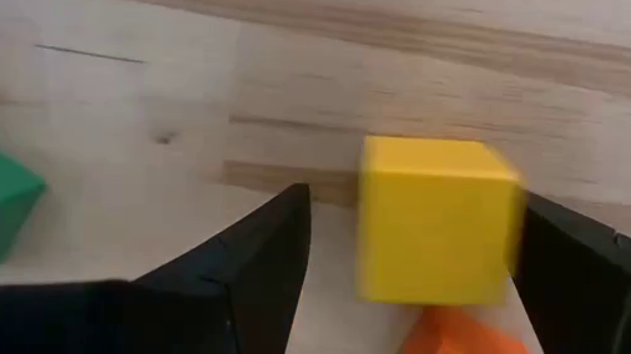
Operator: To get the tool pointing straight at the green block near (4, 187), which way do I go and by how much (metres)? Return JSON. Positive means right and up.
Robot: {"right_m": -0.105, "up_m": 0.006}
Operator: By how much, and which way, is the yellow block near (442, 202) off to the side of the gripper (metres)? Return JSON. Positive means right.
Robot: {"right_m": 0.004}
